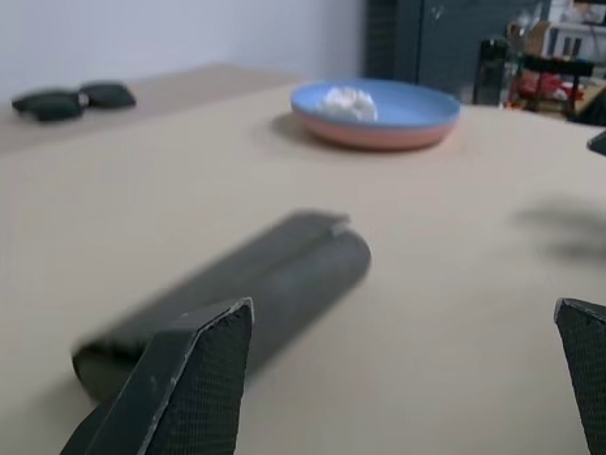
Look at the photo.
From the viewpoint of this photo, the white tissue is 0.511 metres away.
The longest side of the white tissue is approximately 0.056 metres.
